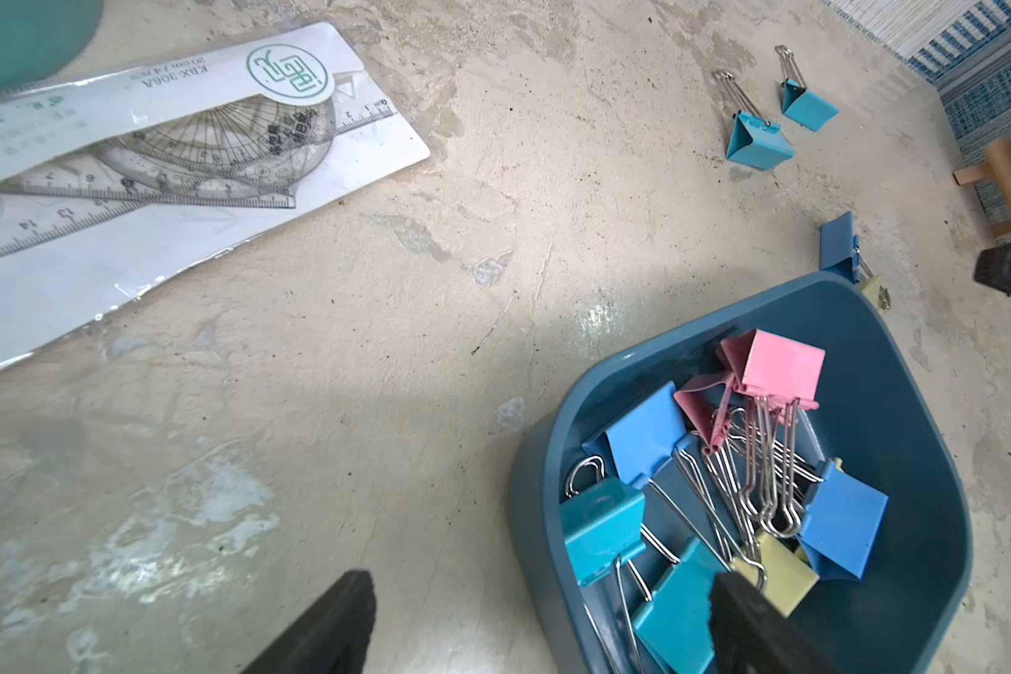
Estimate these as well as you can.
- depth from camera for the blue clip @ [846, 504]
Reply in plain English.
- Roughly 22 cm from the viewpoint.
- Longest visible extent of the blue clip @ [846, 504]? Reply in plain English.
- I'd say 5 cm.
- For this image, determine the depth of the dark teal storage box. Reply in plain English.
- It's 20 cm away.
